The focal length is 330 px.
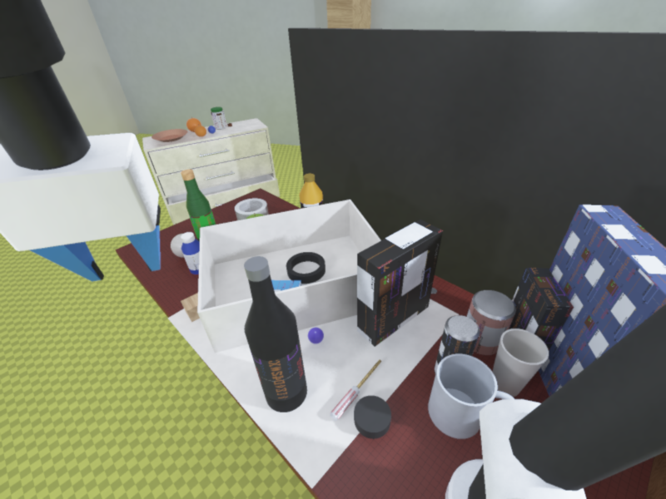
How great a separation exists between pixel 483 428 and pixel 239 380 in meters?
0.428

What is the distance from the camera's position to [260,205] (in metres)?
1.091

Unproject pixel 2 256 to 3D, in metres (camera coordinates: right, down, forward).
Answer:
(-2.106, 0.045, 2.095)

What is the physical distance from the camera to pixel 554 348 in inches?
22.01

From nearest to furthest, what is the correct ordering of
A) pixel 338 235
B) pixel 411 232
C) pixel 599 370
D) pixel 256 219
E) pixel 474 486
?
1. pixel 599 370
2. pixel 474 486
3. pixel 411 232
4. pixel 256 219
5. pixel 338 235

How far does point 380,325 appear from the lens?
24.98 inches

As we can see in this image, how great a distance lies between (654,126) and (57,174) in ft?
2.838

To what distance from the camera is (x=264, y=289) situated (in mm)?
424

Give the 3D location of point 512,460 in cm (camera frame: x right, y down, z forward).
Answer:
(17.1, 20.2, 31.4)

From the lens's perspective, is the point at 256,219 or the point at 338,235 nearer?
the point at 256,219

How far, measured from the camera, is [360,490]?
1.548ft

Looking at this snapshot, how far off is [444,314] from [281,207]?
65.7 cm

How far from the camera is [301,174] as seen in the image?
9.538 ft

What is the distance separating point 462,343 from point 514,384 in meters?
0.125

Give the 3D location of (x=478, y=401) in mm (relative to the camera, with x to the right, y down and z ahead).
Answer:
(242, 254, 549)

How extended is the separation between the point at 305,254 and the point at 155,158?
4.066 feet

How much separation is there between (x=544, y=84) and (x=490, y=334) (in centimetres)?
52.3

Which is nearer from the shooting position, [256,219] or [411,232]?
[411,232]

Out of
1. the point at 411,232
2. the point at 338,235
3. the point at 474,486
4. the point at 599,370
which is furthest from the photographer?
the point at 338,235

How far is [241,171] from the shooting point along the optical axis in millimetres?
1902

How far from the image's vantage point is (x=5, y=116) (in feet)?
0.618

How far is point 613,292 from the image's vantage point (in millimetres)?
426

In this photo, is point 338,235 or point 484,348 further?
point 338,235
